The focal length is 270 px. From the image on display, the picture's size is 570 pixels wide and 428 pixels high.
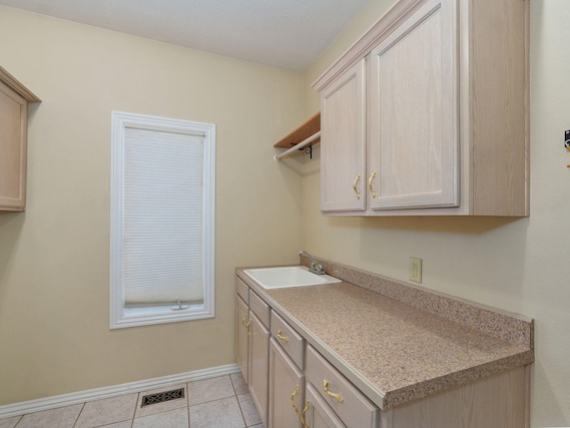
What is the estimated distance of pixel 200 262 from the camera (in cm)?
230

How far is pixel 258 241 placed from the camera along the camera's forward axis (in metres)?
2.46

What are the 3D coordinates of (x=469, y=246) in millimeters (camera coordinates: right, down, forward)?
(768, 133, 1117)

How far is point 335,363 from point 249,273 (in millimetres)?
1381

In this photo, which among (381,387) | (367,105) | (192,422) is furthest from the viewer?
(192,422)

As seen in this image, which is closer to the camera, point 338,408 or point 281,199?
point 338,408

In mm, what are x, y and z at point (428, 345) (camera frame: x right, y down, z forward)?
(483, 442, 908)

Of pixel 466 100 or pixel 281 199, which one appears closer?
pixel 466 100

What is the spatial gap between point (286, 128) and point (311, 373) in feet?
6.84

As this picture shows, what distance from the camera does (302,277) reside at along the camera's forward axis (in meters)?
2.23

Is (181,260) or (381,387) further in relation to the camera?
(181,260)

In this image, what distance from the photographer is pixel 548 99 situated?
871mm

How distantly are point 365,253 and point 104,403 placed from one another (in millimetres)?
2095

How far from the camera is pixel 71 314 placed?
6.44 feet

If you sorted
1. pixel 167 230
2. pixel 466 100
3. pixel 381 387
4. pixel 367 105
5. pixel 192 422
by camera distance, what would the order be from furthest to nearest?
pixel 167 230 > pixel 192 422 > pixel 367 105 > pixel 466 100 > pixel 381 387

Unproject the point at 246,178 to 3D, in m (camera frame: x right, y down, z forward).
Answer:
(-0.33, -0.31, 2.43)

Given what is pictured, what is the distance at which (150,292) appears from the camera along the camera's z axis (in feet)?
7.11

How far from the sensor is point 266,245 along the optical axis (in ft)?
8.16

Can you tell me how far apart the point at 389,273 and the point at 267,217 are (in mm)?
1248

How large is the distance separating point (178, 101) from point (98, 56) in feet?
1.93

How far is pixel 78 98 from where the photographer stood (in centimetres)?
198

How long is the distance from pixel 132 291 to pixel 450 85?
2336 mm

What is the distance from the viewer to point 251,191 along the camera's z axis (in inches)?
96.3
